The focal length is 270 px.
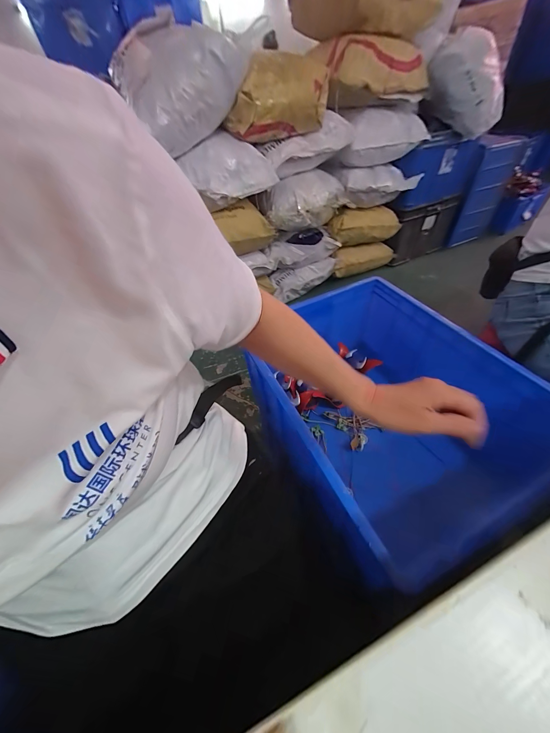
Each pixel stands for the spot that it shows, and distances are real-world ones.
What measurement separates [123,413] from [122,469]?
0.044m

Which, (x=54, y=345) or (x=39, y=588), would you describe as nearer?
(x=54, y=345)

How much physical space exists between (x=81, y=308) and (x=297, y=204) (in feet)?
4.335

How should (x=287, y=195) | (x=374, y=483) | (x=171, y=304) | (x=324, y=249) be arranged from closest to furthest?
(x=171, y=304), (x=374, y=483), (x=287, y=195), (x=324, y=249)

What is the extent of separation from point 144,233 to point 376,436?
2.176ft

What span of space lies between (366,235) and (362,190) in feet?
0.851

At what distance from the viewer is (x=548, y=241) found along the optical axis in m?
0.540

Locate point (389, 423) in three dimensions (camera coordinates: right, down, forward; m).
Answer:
(0.127, 0.063, 0.301)

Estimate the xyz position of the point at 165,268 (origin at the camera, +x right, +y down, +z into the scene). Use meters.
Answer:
(-0.064, -0.057, 0.158)

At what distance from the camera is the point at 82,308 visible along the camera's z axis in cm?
13.9

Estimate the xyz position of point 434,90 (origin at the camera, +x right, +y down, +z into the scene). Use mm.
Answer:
(713, -1233, 1214)

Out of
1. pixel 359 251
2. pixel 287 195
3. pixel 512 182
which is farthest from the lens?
pixel 512 182

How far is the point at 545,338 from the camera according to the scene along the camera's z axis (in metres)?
0.559

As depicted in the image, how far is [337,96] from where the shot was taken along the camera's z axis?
113.5 centimetres

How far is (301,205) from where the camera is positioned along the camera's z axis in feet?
4.119

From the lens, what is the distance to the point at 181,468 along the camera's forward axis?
28.4cm

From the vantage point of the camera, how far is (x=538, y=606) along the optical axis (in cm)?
17.5

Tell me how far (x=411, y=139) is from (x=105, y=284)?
1.799 m

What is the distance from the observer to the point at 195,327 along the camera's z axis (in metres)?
0.192

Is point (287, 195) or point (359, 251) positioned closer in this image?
point (287, 195)

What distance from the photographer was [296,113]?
1036 millimetres

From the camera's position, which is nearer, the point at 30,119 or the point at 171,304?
the point at 30,119

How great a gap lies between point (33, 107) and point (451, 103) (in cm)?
185.0
